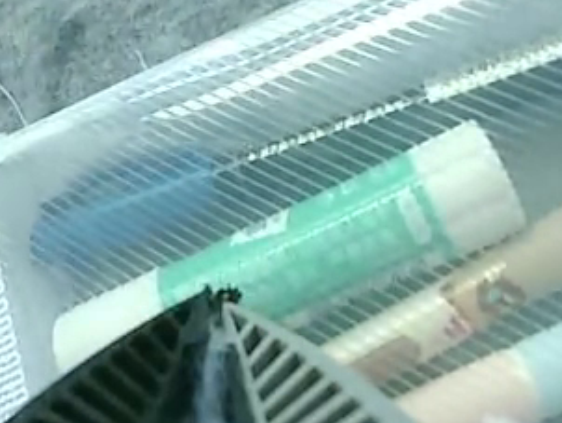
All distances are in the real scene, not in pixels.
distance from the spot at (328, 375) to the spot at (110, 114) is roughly 7.5 centimeters
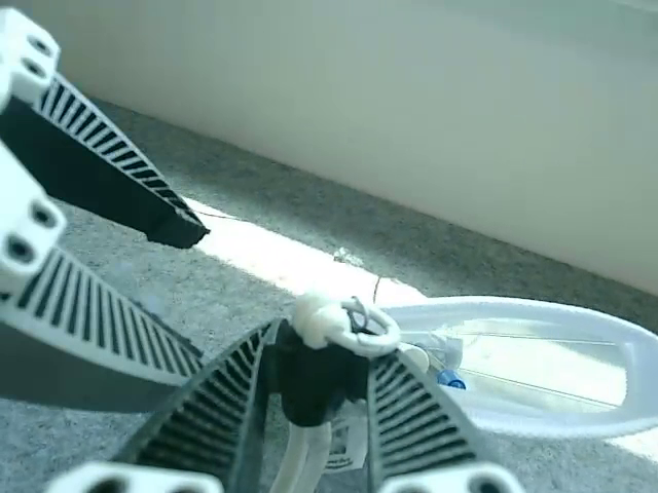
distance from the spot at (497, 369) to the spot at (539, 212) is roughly 19.8 centimeters
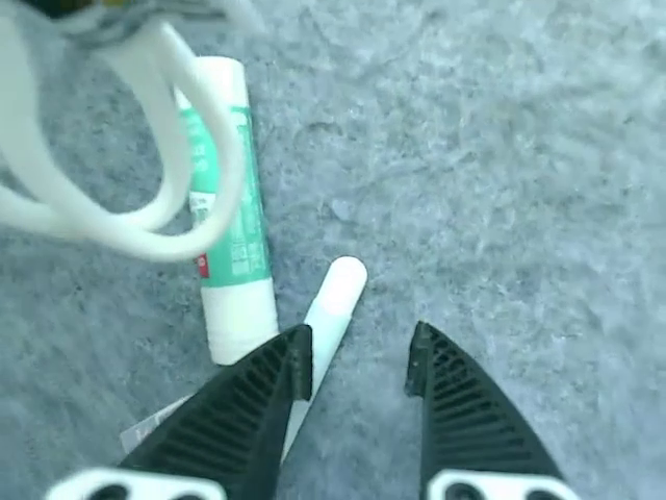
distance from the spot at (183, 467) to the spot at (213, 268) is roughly 5.7 centimeters
